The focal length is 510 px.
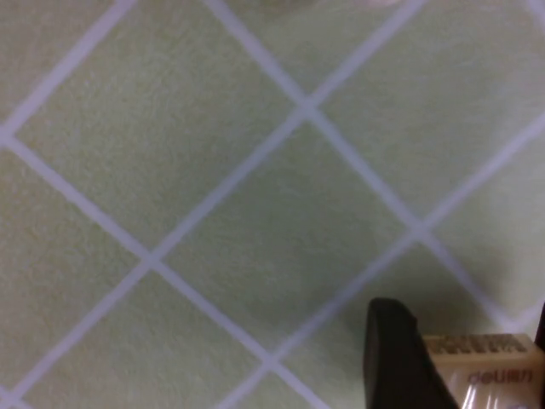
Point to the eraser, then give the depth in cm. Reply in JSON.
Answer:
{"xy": [484, 371], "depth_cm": 10.8}

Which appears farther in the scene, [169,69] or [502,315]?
[502,315]

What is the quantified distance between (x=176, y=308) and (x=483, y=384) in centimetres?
7.8

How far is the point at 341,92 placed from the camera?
0.424 feet

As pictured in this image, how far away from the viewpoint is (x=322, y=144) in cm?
13.2

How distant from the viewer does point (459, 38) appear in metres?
0.13

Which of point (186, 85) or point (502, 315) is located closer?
point (186, 85)

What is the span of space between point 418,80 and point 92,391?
0.399ft

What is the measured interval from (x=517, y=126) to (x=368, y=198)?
0.04 metres

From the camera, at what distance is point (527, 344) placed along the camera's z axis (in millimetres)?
113

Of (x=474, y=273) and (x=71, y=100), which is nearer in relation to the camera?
(x=71, y=100)

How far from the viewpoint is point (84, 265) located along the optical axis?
0.444ft

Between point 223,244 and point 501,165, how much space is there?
77 mm

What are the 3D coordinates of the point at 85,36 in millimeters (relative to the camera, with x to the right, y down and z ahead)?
(-43, -41, 120)

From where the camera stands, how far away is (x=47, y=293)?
0.448 ft

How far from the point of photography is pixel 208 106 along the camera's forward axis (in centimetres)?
12.7

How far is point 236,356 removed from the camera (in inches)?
5.78

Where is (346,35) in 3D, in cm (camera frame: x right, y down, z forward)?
(1.9, -4.3, 12.5)
